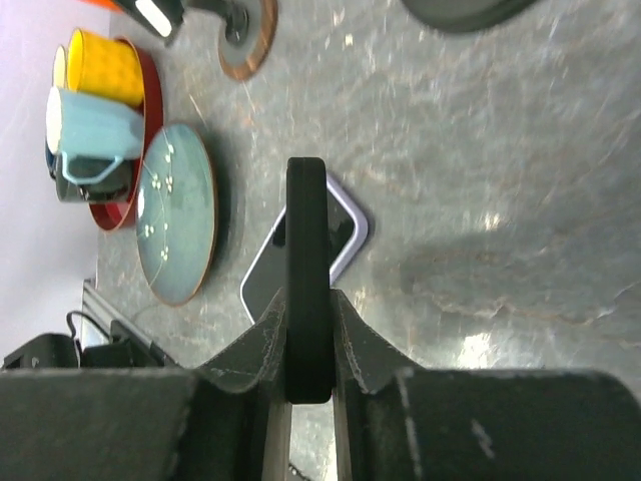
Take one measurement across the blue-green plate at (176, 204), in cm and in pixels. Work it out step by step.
Physical span ~ 20.5 cm
Opposite edges: (177, 123), (177, 305)
Apparent span = 305 - 123 = 182 px
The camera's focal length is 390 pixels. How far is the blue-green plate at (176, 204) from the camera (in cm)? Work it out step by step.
Distance = focal length * physical span / apparent span = 390 * 20.5 / 182 = 43.9 cm
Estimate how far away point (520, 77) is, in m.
0.21
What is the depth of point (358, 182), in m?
0.29
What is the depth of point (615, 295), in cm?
17.7
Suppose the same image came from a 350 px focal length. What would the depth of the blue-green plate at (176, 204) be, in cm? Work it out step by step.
Distance = focal length * physical span / apparent span = 350 * 20.5 / 182 = 39.4 cm
